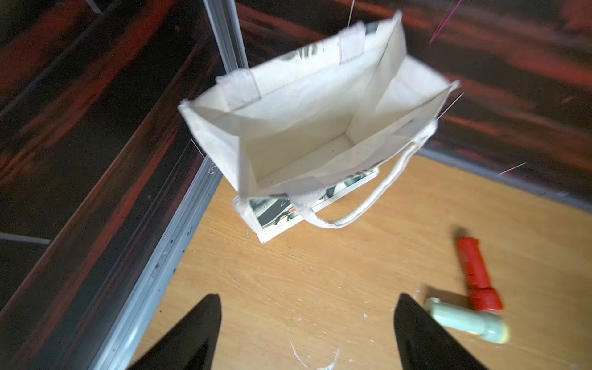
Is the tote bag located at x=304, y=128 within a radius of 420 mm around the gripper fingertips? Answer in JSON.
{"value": true}
